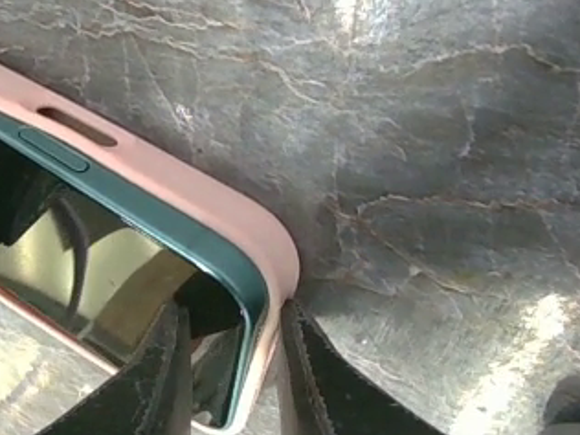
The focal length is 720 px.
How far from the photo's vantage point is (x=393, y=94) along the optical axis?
0.365ft

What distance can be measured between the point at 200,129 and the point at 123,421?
0.066 meters

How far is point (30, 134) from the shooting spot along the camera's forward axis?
0.463 feet

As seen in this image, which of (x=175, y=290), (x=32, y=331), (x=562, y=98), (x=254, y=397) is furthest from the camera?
(x=32, y=331)

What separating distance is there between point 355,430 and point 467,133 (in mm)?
49

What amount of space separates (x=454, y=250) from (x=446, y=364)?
29 millimetres

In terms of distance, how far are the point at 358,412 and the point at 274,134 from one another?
0.056m

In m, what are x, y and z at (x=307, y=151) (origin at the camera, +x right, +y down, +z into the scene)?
(0.003, -0.012, 0.126)

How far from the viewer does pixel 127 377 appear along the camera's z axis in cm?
9.9

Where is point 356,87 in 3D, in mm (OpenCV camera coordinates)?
(10, -21, 114)

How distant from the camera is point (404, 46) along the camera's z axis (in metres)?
0.106

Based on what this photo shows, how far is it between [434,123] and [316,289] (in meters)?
0.049

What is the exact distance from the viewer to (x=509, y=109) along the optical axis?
10.3 cm

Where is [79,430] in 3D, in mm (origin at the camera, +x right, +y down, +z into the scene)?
(-24, 24, 81)

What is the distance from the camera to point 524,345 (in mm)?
128

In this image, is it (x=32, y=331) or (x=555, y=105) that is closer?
(x=555, y=105)

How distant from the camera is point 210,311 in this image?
0.474 feet

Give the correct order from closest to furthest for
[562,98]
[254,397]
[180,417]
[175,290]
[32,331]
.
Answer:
[562,98] → [180,417] → [175,290] → [254,397] → [32,331]

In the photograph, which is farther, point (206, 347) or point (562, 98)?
point (206, 347)

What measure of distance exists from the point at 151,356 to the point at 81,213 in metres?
0.051

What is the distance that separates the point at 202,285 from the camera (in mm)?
139

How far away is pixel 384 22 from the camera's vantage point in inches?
4.12

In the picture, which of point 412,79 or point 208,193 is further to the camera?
point 208,193
